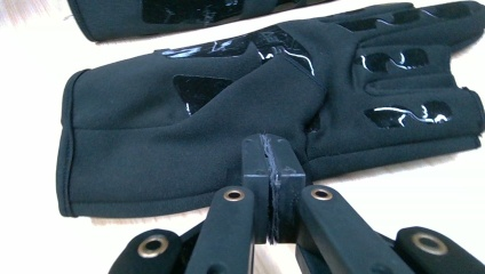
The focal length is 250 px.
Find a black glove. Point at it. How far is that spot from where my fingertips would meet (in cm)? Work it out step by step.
Where the fingertips would meet: at (261, 151), depth ≈ 11.2 cm
Black glove: at (335, 82), depth ≈ 13.6 cm
Ahead = object depth − fingertip depth = 13.6 − 11.2 = 2.4 cm
Right of the fingertips ≈ 4.3 cm
Down from the fingertips ≈ -3.6 cm
Total distance = √(ahead² + right² + down²) = √(2.4² + 4.3² + (-3.6)²) = 6.1 cm
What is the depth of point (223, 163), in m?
0.109
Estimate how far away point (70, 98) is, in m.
0.133
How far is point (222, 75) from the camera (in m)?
0.138
